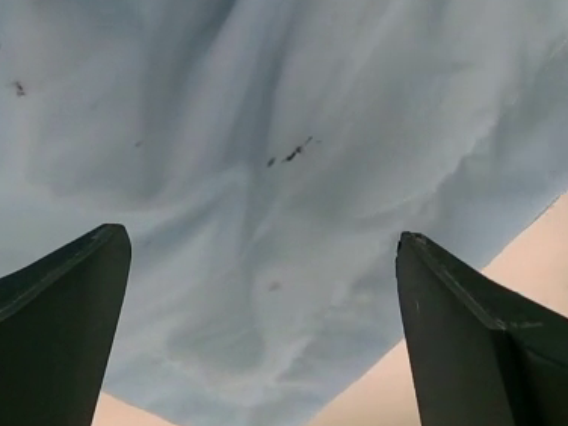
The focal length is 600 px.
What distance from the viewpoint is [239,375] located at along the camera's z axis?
1.041ft

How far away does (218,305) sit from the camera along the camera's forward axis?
285 mm

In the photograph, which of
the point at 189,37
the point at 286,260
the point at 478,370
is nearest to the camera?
the point at 478,370

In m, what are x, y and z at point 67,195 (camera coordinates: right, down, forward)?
(-0.080, -0.007, 0.220)

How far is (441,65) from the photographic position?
0.26 metres

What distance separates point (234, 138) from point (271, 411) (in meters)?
0.17

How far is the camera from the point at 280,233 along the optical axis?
0.28m

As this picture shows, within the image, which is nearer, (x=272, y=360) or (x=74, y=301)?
(x=74, y=301)

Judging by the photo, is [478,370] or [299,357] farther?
[299,357]

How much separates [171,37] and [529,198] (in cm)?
18.1

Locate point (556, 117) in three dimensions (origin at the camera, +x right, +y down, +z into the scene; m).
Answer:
(0.125, -0.044, 0.273)

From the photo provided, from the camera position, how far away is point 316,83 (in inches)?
9.35

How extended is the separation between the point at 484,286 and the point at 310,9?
0.473 ft

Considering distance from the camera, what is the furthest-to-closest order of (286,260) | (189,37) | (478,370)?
(286,260) > (189,37) > (478,370)

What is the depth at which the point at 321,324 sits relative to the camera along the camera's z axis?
1.013 feet

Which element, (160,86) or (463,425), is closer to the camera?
(463,425)

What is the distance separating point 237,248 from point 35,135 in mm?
104

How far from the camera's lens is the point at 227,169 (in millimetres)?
244

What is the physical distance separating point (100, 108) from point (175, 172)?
0.134 ft

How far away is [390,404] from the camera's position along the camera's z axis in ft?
1.28

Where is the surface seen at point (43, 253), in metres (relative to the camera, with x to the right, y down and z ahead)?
(-0.093, 0.015, 0.231)

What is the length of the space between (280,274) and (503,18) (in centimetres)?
15.3

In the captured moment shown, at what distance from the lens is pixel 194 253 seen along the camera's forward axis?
0.26m
